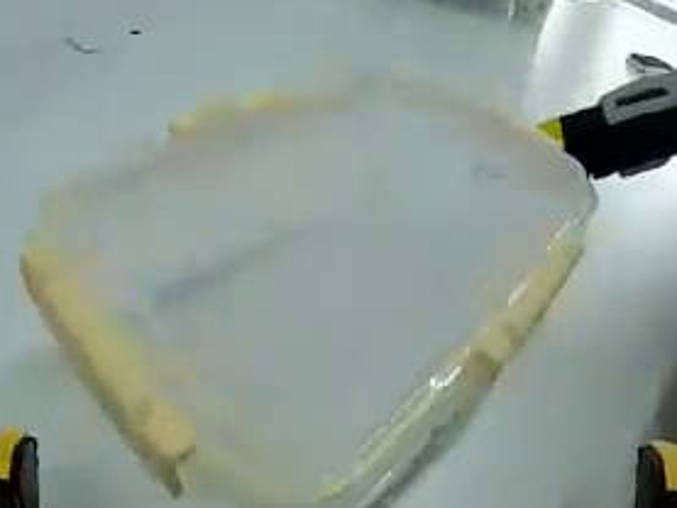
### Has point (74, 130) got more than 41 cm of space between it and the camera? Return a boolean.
false

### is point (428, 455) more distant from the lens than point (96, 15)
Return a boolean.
false

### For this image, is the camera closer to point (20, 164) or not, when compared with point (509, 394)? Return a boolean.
false

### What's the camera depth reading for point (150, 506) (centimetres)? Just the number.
13.5

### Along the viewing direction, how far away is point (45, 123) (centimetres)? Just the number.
27.5

